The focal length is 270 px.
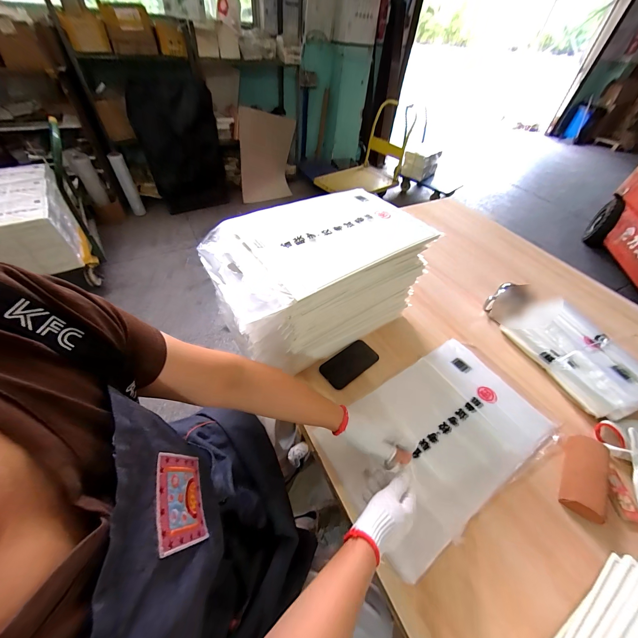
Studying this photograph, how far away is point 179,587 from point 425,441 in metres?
0.49

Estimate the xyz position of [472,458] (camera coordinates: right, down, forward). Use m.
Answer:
(0.316, 0.286, 0.554)

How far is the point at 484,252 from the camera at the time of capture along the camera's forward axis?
3.419ft

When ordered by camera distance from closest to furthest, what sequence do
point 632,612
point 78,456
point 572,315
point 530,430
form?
point 78,456
point 632,612
point 530,430
point 572,315

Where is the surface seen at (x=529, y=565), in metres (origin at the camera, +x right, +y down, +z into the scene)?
(0.355, 0.415, 0.455)

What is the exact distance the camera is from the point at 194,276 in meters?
2.06

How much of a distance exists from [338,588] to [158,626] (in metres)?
0.21

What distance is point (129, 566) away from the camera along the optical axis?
0.19m

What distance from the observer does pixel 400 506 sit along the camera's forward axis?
1.320 feet

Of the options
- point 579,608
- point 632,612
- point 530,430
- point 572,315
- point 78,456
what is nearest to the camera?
point 78,456

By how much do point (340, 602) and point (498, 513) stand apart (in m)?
0.36

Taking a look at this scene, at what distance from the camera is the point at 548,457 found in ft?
1.86

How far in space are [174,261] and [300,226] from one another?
193.1 cm

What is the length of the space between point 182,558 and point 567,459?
727mm

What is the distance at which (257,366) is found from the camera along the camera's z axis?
424mm

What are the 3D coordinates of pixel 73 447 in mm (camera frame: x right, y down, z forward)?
(-174, 91, 192)

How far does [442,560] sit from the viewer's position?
17.49 inches

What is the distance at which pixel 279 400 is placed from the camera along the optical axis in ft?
1.42

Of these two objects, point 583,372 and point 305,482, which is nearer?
point 583,372

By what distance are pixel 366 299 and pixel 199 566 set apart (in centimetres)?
51.4

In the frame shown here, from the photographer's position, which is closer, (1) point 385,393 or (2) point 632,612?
(2) point 632,612

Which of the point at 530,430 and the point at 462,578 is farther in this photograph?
the point at 530,430

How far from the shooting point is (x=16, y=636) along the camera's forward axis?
132mm
